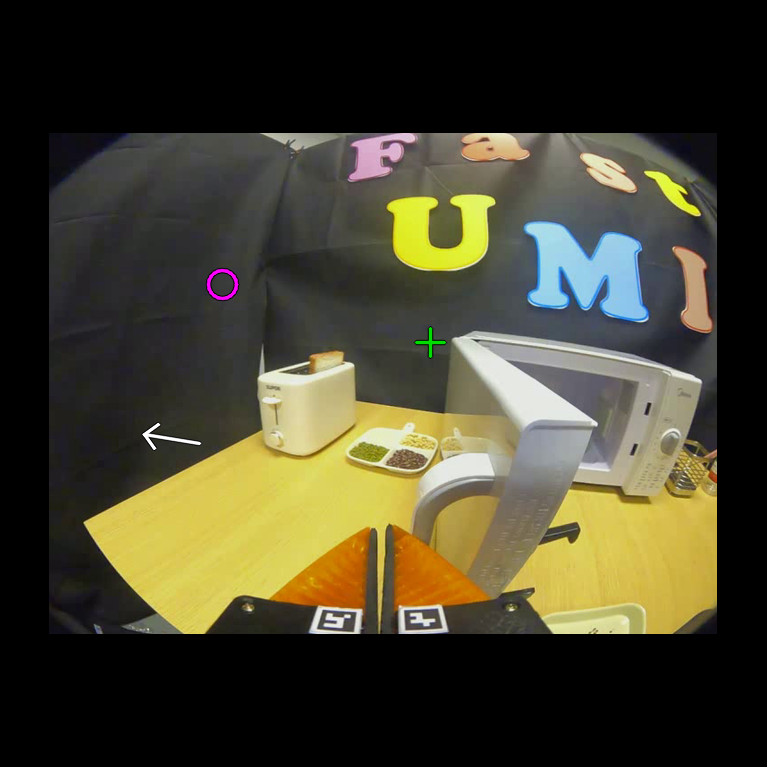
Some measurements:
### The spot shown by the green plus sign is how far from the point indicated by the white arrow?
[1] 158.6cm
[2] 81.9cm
2

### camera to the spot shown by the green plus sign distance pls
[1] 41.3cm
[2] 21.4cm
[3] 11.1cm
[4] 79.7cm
4

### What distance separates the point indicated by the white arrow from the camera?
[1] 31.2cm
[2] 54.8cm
2

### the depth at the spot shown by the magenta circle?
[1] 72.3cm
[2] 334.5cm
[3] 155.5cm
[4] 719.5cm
1

